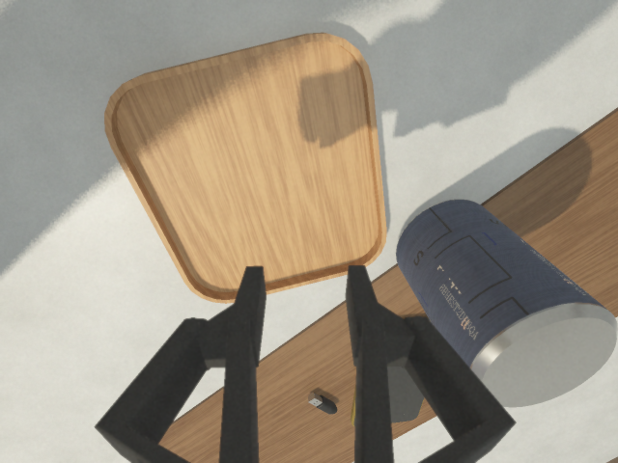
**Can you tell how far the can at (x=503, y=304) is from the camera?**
15.9cm

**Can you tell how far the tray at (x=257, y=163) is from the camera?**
20.5cm

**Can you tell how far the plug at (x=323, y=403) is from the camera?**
33.1cm

